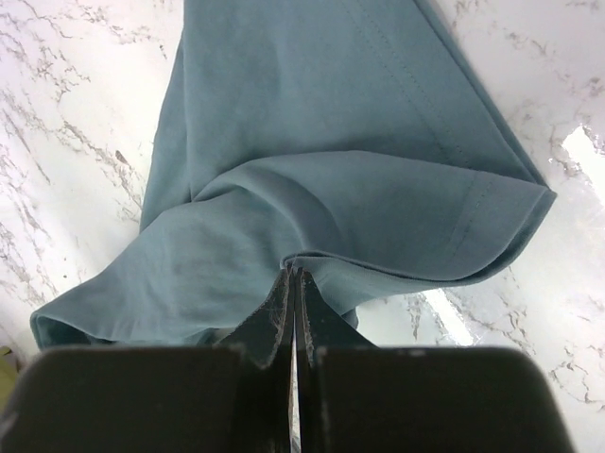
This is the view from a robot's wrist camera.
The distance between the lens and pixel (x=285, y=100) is 20 cm.
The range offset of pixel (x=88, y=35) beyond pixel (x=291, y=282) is 13 cm.
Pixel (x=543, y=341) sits 17 cm from the camera.
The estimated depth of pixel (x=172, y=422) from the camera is 3 cm.
